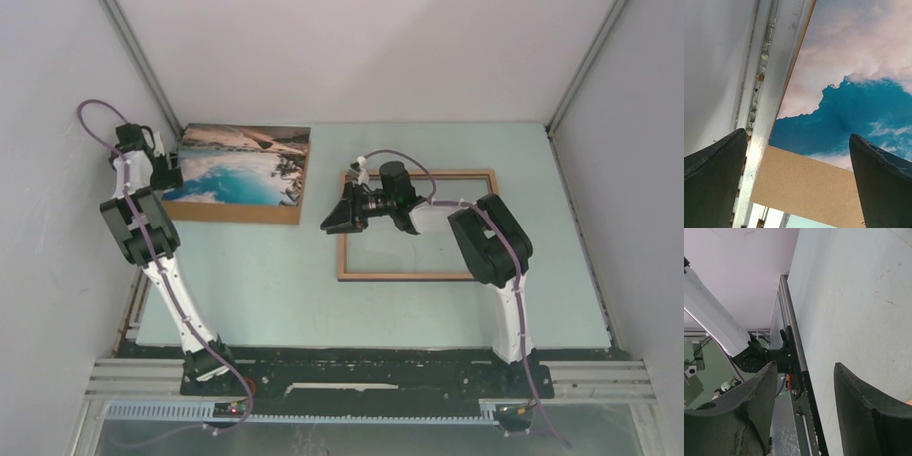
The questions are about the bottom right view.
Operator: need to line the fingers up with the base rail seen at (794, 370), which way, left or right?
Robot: Left
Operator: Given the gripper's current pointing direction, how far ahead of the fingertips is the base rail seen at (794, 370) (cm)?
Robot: 18.1 cm
